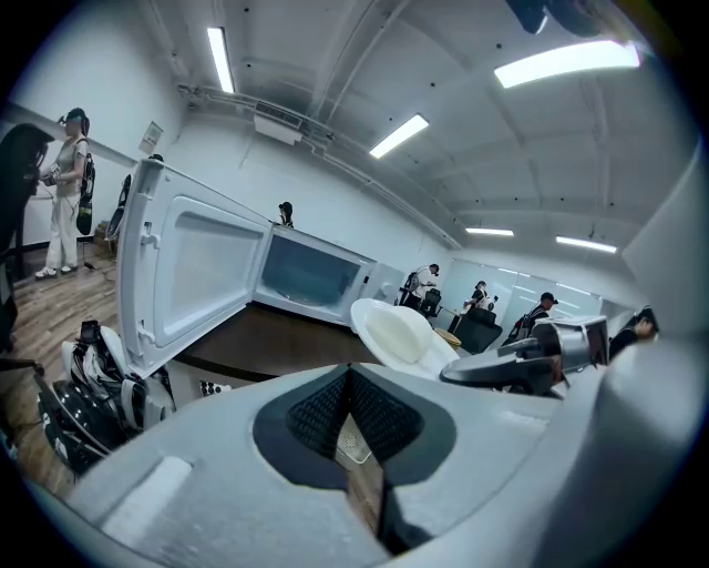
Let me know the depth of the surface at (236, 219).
The camera is 25.1 centimetres from the surface at (236, 219).

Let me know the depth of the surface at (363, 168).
The camera is 322.5 centimetres from the surface at (363, 168).

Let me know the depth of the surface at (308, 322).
The camera is 51.7 centimetres from the surface at (308, 322).

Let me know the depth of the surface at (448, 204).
The camera is 411.9 centimetres from the surface at (448, 204).

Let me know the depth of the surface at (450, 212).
The camera is 392.7 centimetres from the surface at (450, 212).

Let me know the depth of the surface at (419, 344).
The camera is 17.3 centimetres from the surface at (419, 344).

